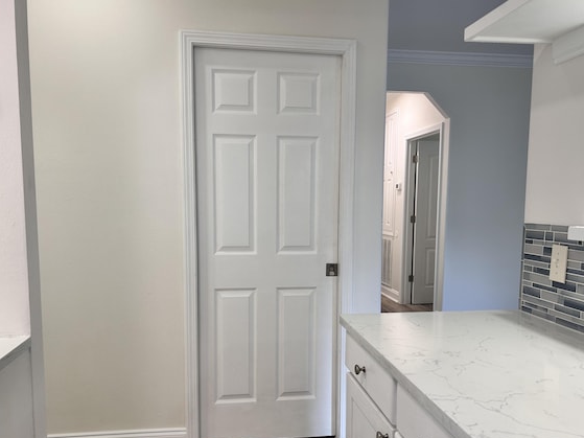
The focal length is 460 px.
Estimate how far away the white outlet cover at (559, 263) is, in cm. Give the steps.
Edge pixels: (560, 244), (557, 282)
Actual span ~ 12.1 cm
Apparent span = sqrt((560 - 557)**2 + (282 - 244)**2) = 38 px
Distance = focal length * actual span / apparent span = 460 * 12.1 / 38 = 146.5 cm
